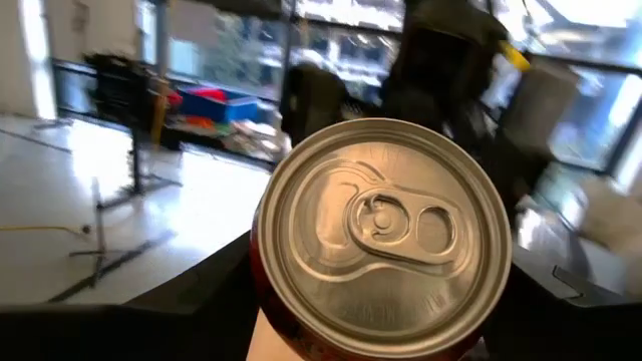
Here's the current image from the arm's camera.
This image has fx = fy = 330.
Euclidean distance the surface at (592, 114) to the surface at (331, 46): 2.6 metres
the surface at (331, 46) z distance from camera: 3.4 metres
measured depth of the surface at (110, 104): 2.2 metres
